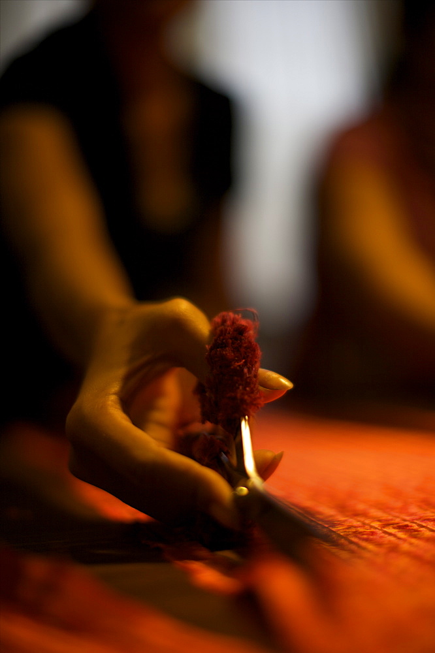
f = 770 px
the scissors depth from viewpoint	30.6 cm
